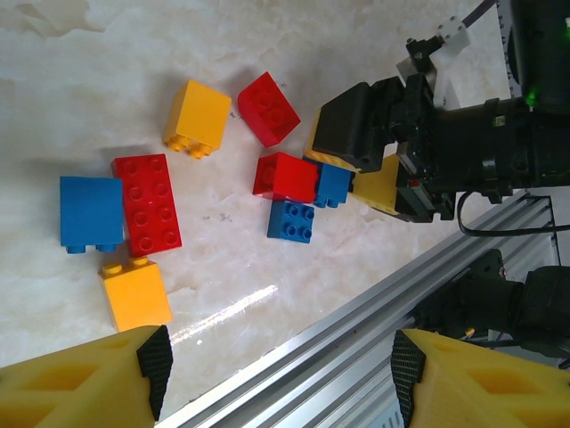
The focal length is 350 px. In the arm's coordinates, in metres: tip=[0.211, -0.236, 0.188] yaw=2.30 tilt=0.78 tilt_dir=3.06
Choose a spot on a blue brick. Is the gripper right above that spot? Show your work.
Blue brick: at (90, 201)
Going straight down, the gripper lands at: (144, 283)
Gap right in the picture ≈ -0.031 m
Gap up in the picture ≈ 0.048 m
Picture right, in the arm's axes = (cos(yaw), sin(yaw)) = (cos(2.30), sin(2.30)) = (-0.666, 0.746)
Picture up, in the arm's axes = (-sin(yaw), cos(yaw)) = (-0.746, -0.666)
Move = gap right × picture right + gap up × picture up = -0.031 × (-0.666, 0.746) + 0.048 × (-0.746, -0.666) = (-0.015, -0.055) m
Target = tip + move = (0.211, -0.236) + (-0.015, -0.055) = (0.196, -0.291) m
Length of the move = √((-0.015)² + (-0.055)²) = 0.057 m
Lined up (within 0.02 m)? 0.057 ≥ 0.02, so no
